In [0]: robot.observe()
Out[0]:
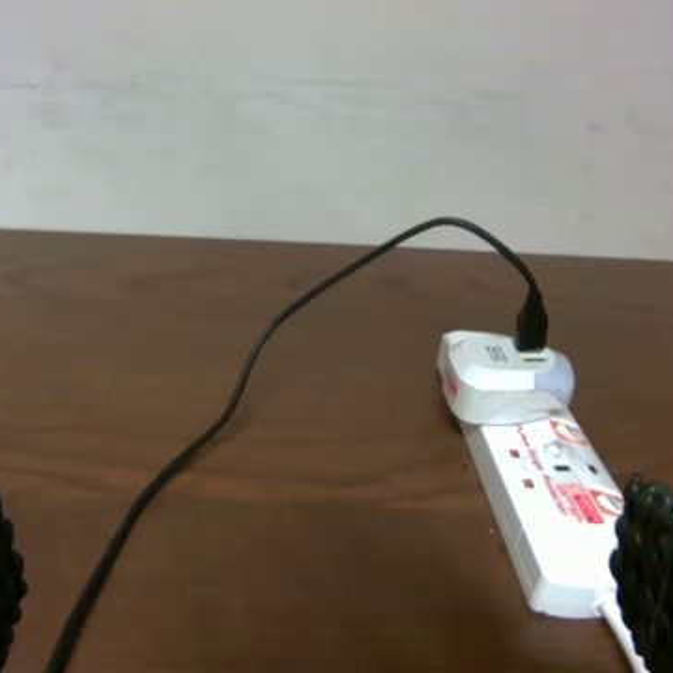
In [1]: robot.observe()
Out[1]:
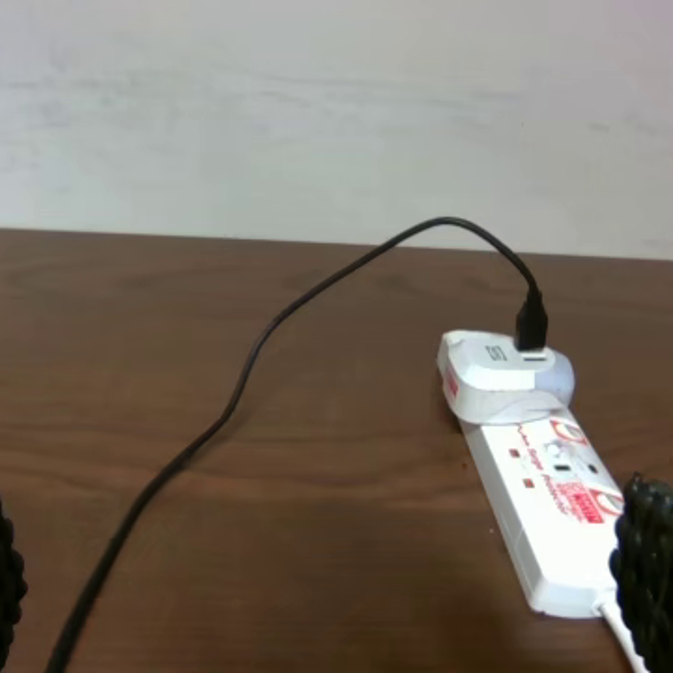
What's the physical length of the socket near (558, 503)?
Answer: 10.6 cm.
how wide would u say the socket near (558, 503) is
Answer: 6.4 cm.
